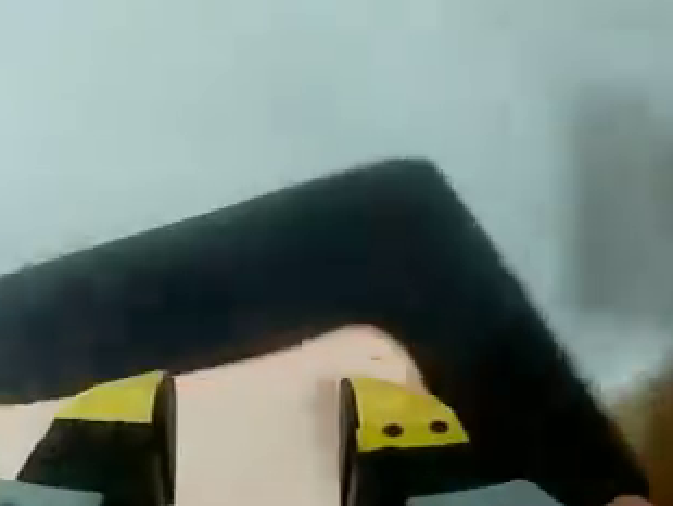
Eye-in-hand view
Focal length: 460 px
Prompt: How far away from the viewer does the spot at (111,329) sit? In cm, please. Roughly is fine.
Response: 36 centimetres

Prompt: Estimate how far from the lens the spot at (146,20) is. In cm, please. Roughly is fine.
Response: 34 centimetres

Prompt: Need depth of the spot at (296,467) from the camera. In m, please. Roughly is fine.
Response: 0.22 metres

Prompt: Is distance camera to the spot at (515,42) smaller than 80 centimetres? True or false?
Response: true

